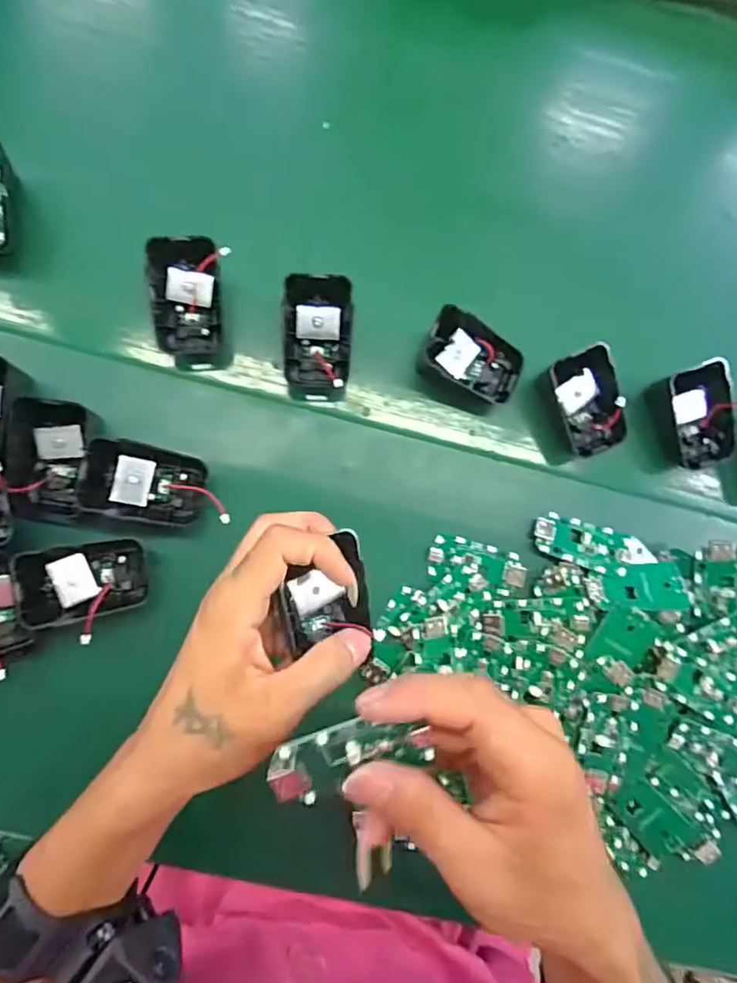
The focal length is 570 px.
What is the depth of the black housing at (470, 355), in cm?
38.5
